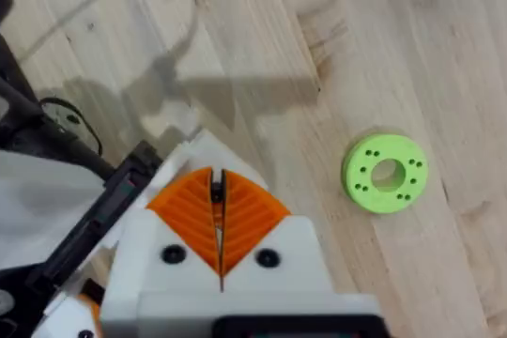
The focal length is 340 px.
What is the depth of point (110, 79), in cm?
36.8
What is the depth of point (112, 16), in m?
0.355
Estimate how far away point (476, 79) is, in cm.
37.3
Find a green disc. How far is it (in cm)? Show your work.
Position in the image: (385, 191)
Edge pixels: (342, 173), (427, 173)
Size in the image = 427 - 342 = 85 px
True size ~ 9.2 cm
Depth = focal length * true size / size in the image = 340 * 9.2 / 85 = 36.8 cm
